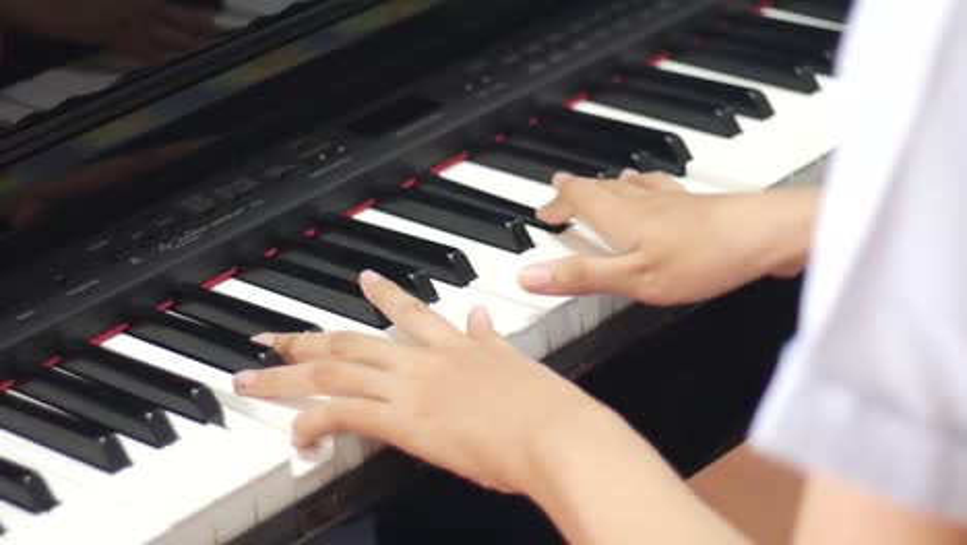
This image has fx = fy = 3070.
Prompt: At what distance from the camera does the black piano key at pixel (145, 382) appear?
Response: 1.44 metres

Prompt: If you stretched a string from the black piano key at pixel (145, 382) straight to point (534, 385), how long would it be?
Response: 0.19 metres

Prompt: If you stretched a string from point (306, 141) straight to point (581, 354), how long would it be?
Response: 0.20 metres

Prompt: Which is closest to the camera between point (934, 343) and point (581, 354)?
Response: Point (934, 343)

